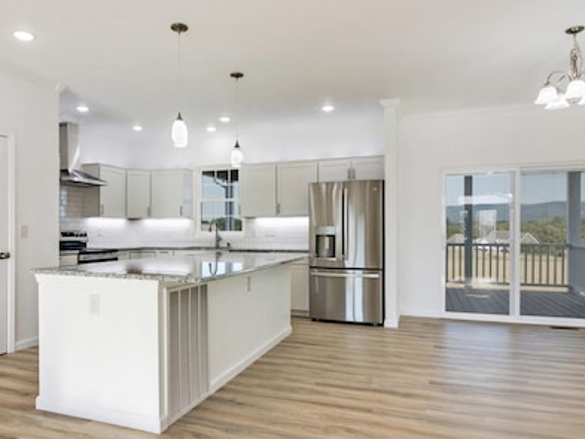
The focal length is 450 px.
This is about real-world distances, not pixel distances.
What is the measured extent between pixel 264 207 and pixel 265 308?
2585mm

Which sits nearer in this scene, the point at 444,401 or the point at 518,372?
the point at 444,401

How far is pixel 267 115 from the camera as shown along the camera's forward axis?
6170 millimetres

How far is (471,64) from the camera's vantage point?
4.47 metres

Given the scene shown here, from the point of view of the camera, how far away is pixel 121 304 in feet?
8.65

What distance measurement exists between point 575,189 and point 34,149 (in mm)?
6400

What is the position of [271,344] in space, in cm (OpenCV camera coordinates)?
(-23, 127, 447)

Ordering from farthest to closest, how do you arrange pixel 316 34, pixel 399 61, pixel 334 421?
pixel 399 61 → pixel 316 34 → pixel 334 421

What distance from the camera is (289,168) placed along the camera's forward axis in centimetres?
660

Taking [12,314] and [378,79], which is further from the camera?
[378,79]

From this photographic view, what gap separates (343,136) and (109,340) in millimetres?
5000

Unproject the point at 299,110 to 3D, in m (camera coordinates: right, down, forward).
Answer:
(0.07, -1.43, 5.98)

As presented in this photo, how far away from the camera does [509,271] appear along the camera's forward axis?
6.01m

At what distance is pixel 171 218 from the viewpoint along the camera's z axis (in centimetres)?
724

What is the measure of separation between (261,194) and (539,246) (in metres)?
3.77

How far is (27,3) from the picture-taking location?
117 inches

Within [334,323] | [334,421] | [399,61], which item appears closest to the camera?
[334,421]

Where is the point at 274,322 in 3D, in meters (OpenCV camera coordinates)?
(-0.20, 1.08, 4.63)

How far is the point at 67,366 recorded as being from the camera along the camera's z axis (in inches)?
109

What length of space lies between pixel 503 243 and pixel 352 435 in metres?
4.32

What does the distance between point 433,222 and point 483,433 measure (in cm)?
384

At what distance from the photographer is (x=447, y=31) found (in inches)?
147
